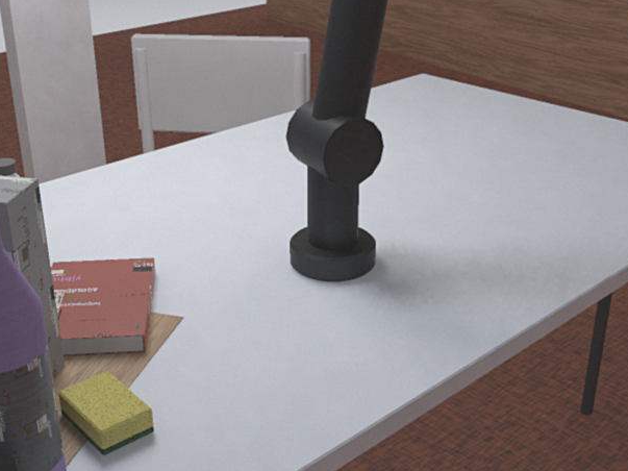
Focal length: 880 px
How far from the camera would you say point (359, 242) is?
About 45.2 in from the camera.

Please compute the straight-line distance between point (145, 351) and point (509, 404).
It comes to 55.1 in.

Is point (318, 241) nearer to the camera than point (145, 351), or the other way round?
That's point (145, 351).

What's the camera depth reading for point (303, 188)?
That's 55.5 in.

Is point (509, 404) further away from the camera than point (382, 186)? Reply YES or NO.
YES

